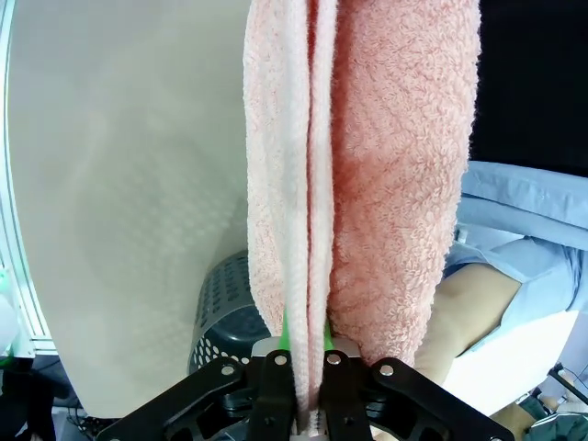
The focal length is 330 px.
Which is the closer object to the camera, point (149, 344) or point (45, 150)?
point (45, 150)

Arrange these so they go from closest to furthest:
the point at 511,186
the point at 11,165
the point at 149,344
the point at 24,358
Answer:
the point at 511,186 < the point at 11,165 < the point at 149,344 < the point at 24,358

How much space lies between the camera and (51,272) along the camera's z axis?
43.9 centimetres

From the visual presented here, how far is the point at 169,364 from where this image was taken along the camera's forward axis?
546mm

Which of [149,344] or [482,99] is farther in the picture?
[149,344]

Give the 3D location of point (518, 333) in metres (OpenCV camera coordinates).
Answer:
(0.726, 0.347, 0.872)

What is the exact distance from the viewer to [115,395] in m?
0.53

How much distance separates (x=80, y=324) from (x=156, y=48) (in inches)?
18.34

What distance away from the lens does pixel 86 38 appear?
35.8 centimetres

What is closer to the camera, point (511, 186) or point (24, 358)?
point (511, 186)

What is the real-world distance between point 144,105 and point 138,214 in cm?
16.1

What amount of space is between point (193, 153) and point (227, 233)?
0.436 feet

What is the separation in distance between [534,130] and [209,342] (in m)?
0.41

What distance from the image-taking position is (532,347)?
95.4 cm

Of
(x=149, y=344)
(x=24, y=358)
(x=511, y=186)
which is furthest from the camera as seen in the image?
(x=24, y=358)

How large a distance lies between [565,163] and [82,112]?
0.61m

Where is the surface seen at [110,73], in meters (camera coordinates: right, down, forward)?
(-0.262, -0.216, 0.387)

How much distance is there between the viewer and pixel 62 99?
1.230 ft

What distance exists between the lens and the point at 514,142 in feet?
1.02

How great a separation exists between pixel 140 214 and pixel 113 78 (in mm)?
206

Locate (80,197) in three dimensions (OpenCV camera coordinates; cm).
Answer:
(-32.1, -4.4, 42.4)

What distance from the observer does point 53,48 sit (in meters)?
0.34

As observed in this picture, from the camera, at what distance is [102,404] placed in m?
0.53
